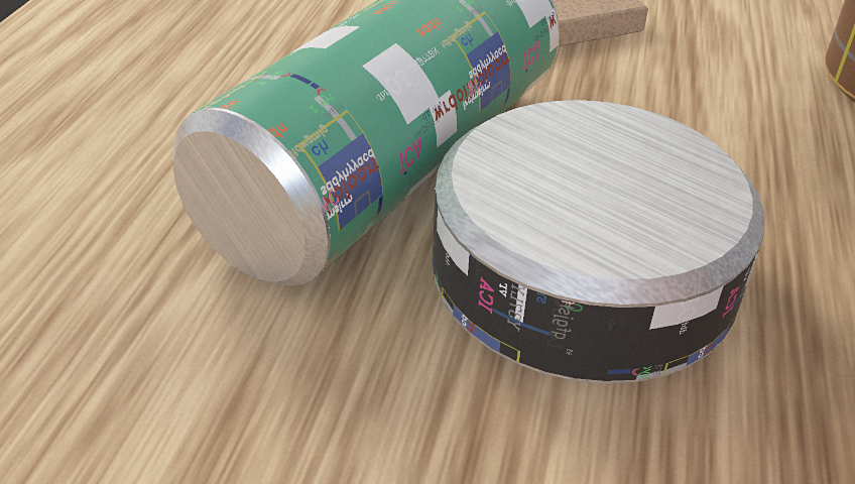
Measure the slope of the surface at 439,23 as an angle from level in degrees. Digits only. 25
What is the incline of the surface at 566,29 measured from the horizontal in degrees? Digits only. 90
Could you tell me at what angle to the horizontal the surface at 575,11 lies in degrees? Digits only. 0
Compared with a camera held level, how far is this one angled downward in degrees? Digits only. 40
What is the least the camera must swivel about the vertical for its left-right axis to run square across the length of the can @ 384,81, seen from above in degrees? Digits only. 32
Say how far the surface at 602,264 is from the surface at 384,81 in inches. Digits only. 3.1
